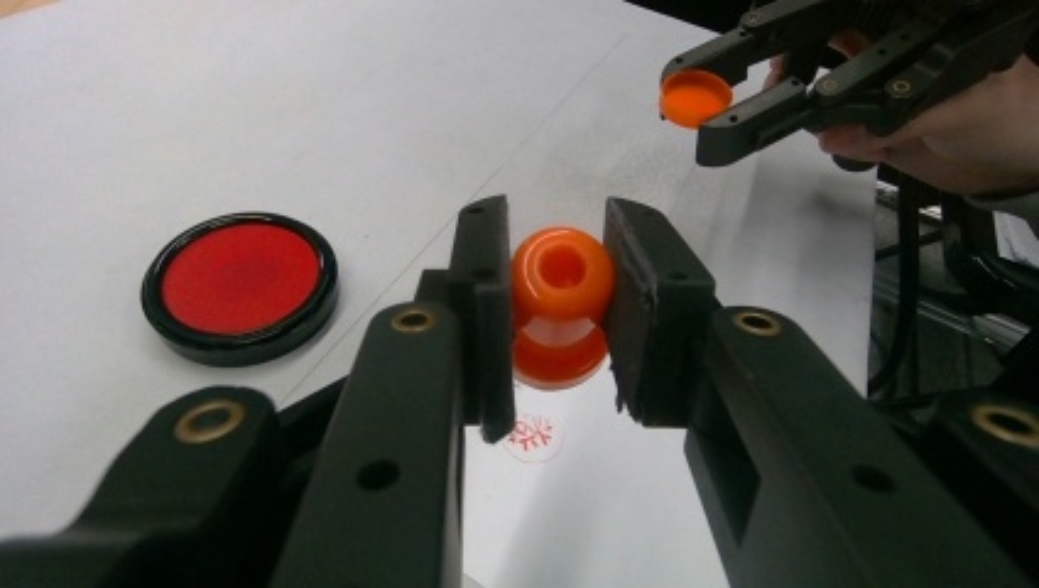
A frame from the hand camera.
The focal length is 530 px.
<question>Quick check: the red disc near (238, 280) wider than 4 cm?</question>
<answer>Yes.</answer>
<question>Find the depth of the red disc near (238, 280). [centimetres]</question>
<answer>20.2 cm.</answer>
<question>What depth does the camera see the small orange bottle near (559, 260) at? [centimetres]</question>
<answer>10.0 cm.</answer>
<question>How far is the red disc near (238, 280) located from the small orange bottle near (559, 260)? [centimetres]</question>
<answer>15.3 cm.</answer>
